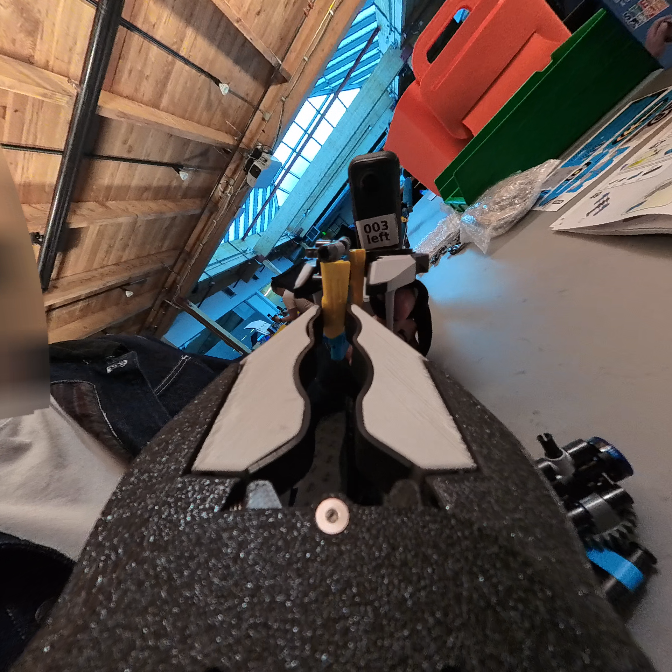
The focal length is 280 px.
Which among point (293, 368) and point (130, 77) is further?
point (130, 77)

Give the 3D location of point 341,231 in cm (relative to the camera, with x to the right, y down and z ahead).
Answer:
(6.0, -115.2, 312.1)

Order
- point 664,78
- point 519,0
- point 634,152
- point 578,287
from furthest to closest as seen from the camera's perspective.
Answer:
1. point 519,0
2. point 664,78
3. point 634,152
4. point 578,287

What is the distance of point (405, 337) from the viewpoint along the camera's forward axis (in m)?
0.249

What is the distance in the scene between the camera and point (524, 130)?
0.423 m

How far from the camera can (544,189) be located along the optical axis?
0.395m

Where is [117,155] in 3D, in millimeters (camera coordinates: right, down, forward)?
(-2481, -2048, 3206)

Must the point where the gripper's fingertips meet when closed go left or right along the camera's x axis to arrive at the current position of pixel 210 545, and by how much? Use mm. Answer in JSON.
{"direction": "left", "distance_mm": 20}

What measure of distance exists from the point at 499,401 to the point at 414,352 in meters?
0.144

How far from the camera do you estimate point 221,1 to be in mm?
2608

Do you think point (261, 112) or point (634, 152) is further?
point (261, 112)

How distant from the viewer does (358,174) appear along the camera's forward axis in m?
0.248

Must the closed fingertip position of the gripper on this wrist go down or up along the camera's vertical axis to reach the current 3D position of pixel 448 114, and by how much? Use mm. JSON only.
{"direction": "up", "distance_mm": 449}

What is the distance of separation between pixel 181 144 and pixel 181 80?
797 millimetres

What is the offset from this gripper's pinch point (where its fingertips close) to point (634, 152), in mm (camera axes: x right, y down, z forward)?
(302, -170, 133)

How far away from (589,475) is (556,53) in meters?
0.754

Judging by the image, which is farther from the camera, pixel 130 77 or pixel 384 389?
pixel 130 77

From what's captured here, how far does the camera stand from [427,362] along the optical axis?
0.309ft

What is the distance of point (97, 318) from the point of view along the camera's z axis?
4.729 m

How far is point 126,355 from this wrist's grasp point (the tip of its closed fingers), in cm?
32.6

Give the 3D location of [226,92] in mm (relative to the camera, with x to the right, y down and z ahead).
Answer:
(-1392, -3097, 3587)

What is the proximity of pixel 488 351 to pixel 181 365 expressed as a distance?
1.243 ft

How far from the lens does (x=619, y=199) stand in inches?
9.23

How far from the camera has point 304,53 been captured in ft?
13.230

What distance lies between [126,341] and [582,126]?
0.732 m

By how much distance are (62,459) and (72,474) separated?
0.018 metres

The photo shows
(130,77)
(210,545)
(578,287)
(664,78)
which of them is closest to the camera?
(210,545)
